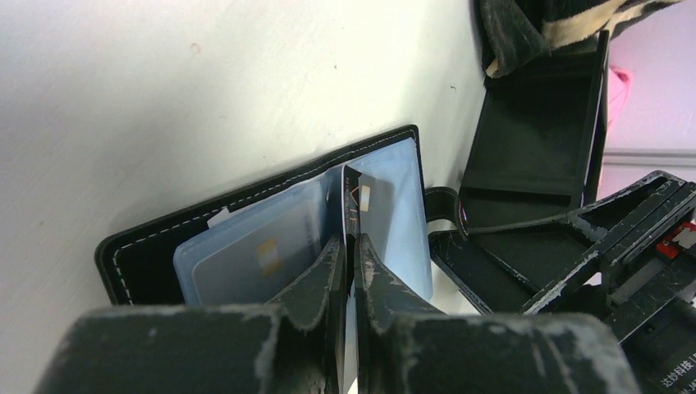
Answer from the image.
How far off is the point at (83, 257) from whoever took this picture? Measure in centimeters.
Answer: around 8.2 cm
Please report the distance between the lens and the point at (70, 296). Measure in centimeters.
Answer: around 8.1 cm
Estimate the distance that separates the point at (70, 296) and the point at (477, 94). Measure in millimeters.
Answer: around 272 mm
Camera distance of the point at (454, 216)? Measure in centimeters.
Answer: around 21.0 cm
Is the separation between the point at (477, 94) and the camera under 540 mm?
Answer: yes
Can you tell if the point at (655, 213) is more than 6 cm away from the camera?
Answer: yes
